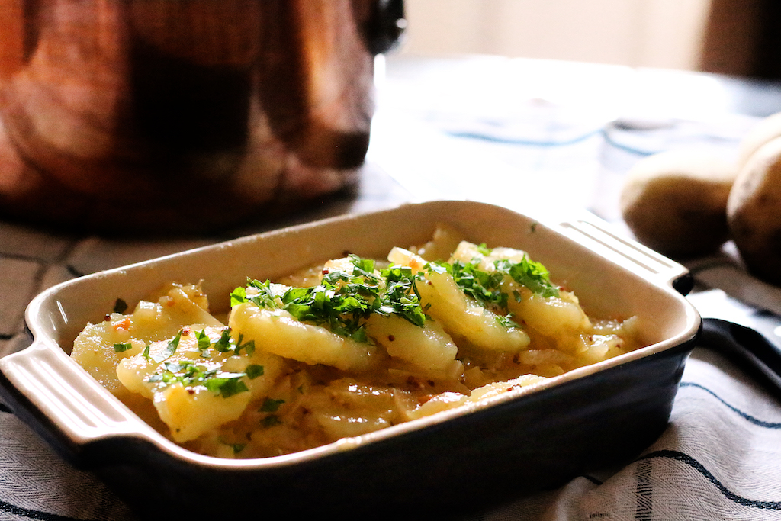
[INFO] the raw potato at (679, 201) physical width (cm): 4.7
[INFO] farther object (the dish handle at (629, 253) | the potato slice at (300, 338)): dish handle
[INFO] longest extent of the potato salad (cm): 16.3
